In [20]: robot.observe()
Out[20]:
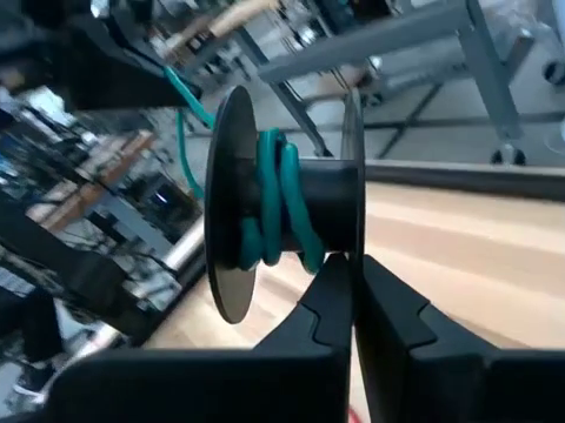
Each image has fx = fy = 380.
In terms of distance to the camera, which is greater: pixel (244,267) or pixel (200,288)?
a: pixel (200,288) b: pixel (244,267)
a
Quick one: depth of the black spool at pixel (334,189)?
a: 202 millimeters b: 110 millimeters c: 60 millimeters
b
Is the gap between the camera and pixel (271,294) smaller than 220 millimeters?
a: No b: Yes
a
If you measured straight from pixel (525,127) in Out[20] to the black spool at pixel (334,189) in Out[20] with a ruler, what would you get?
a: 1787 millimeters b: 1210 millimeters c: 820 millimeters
a
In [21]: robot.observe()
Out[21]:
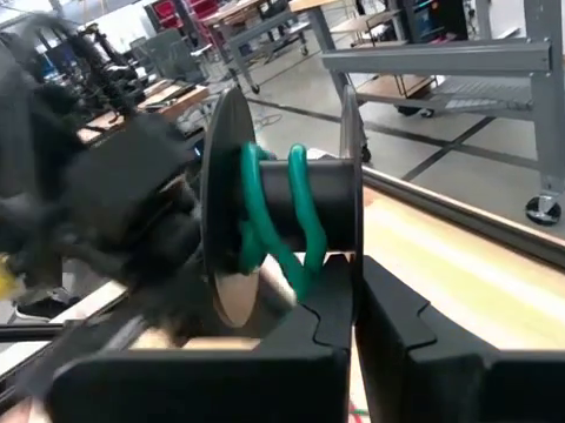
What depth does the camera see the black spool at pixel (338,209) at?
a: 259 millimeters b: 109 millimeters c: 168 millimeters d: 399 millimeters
b
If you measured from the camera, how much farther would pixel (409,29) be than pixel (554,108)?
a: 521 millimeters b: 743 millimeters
b
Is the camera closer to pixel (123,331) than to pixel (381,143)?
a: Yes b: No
a
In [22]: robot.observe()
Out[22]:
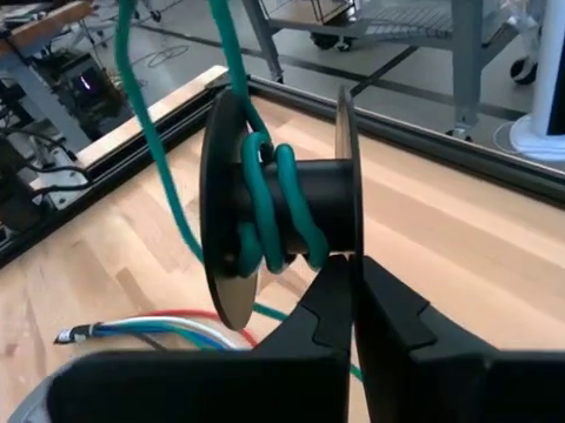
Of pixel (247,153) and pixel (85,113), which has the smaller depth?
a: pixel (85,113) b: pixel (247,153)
b
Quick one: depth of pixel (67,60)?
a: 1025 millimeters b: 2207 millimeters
b
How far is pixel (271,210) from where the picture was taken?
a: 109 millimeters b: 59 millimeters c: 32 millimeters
a
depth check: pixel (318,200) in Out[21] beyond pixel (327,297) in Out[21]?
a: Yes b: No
a
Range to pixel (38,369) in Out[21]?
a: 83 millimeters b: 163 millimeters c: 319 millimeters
b
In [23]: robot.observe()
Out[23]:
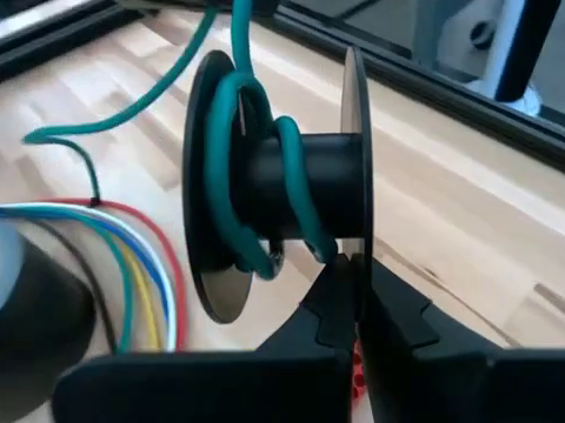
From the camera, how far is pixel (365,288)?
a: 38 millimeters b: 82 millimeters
b
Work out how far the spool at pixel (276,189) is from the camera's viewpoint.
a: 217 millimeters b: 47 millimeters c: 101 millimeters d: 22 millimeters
c
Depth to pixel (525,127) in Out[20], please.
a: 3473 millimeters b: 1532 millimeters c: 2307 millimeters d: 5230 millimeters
b
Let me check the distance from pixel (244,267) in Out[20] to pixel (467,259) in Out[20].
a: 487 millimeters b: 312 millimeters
b
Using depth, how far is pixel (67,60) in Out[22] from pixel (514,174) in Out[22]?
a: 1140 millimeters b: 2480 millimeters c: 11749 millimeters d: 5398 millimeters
b
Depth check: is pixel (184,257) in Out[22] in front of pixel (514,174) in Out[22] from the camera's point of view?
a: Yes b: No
b
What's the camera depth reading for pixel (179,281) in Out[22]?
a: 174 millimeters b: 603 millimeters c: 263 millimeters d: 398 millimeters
d
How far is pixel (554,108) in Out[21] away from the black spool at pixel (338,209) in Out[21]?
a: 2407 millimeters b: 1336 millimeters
b
